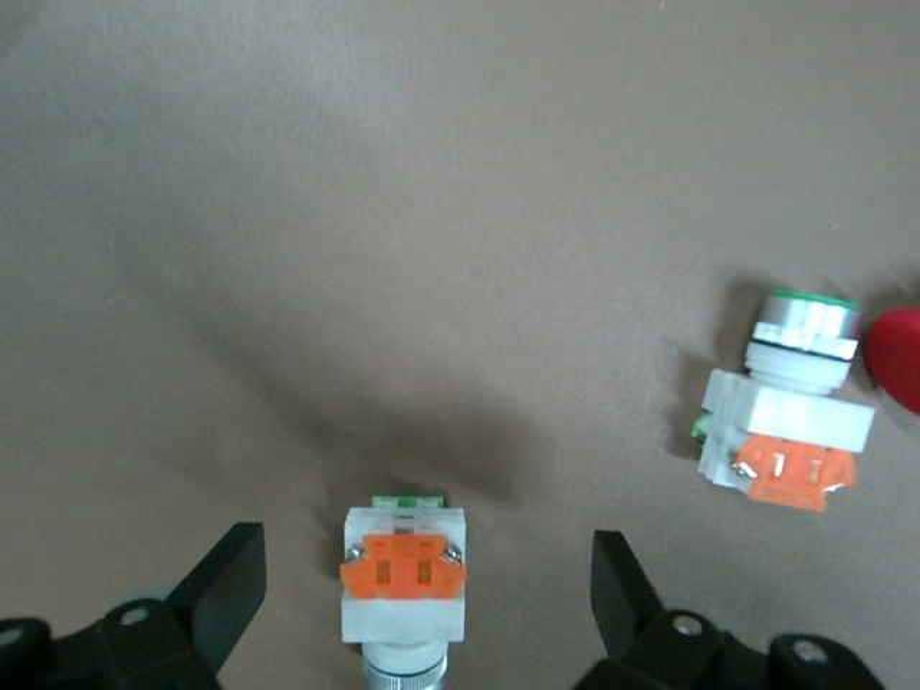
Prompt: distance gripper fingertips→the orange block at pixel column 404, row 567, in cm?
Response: 1.0 cm

